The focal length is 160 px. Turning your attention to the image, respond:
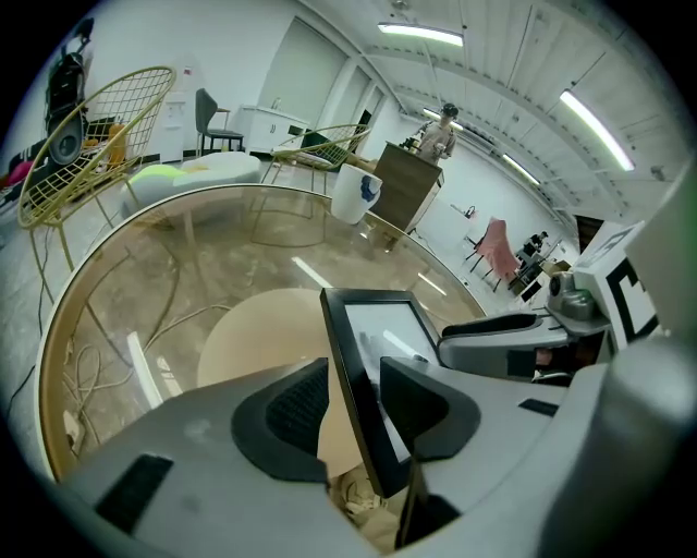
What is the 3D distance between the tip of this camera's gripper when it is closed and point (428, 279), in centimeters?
32.8

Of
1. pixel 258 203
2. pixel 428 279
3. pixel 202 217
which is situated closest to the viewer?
pixel 202 217

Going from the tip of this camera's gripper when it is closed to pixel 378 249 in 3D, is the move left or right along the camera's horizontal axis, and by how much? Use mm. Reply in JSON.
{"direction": "right", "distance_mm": 63}

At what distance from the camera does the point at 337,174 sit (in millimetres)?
3172

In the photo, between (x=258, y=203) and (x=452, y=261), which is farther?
(x=452, y=261)

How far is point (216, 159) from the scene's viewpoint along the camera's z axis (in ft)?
2.721

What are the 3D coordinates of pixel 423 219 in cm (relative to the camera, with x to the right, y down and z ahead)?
(118.3, -97.1, 250.5)

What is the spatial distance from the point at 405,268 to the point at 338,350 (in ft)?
1.121

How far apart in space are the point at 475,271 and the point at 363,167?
3171 mm

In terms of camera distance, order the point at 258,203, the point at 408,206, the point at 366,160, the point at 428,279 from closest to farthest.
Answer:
the point at 258,203
the point at 428,279
the point at 408,206
the point at 366,160

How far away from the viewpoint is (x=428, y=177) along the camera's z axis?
98.3 cm

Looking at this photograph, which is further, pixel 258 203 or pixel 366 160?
pixel 366 160

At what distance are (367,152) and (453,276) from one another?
5527mm

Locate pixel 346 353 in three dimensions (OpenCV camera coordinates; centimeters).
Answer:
(-0.3, 5.3, 11.0)

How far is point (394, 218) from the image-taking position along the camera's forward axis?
1.243 m

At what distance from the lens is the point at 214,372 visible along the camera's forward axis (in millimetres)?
244

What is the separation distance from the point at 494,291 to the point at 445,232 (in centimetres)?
119.4

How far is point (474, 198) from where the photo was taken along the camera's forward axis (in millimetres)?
3963

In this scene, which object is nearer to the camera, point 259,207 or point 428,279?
point 259,207

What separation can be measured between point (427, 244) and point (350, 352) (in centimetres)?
224.6

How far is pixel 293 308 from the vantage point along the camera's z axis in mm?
408

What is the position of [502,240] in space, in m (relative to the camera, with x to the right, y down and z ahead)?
(1.988, -0.501, 1.685)

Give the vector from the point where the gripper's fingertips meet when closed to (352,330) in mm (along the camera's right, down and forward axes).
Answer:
(-7, -12, 15)

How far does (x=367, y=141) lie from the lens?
401.8 cm

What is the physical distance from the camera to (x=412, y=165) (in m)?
0.999

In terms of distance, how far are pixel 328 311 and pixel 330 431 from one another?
276mm

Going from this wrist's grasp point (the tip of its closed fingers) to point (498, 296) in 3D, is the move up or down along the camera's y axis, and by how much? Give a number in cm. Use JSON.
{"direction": "down", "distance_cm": 22.4}
